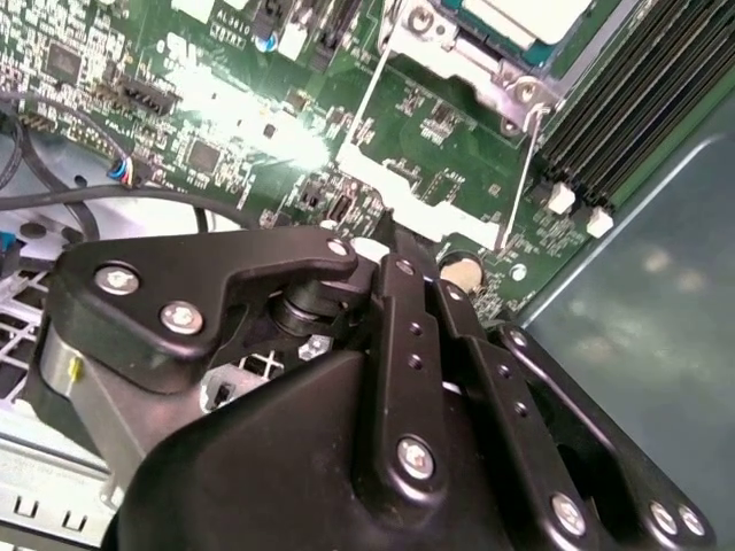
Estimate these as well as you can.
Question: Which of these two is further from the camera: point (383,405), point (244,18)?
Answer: Point (244,18).

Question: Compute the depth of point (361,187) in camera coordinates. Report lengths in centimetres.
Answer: 19.3cm.

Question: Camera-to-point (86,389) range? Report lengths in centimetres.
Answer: 7.0cm.

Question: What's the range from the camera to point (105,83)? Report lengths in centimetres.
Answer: 17.2cm.

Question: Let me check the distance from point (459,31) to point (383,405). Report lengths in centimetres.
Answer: 13.9cm.

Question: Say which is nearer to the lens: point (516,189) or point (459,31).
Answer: Point (459,31).

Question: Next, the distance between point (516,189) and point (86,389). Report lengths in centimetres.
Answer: 17.0cm.

